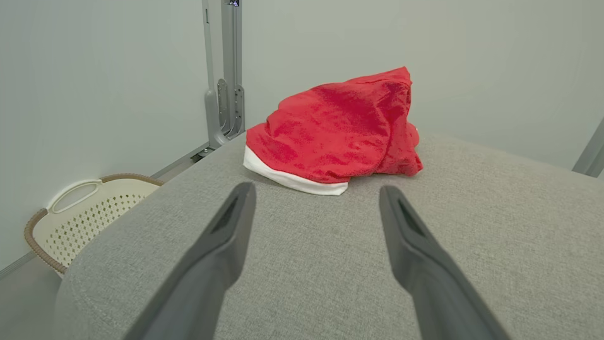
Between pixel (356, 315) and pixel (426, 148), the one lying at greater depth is pixel (426, 148).
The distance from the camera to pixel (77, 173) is 61.2 centimeters.
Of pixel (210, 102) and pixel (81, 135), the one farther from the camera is pixel (210, 102).
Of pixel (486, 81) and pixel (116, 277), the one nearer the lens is pixel (116, 277).
